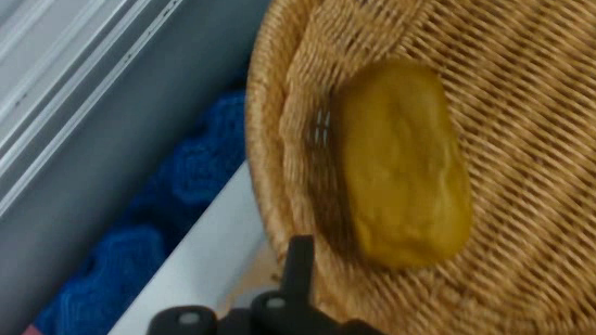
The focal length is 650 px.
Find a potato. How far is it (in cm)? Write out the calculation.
Position in the image: (402, 165)
Endpoints: (376, 63), (426, 265)
Size in pixels = √((426 − 376)² + (265 − 63)²) = 208 px
True size ≈ 9.1 cm
Distance = focal length × true size ÷ size in pixels = 650 × 9.1 ÷ 208 = 28.4 cm
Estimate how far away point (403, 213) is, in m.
0.27
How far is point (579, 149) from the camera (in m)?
0.32
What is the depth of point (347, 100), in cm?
29.3
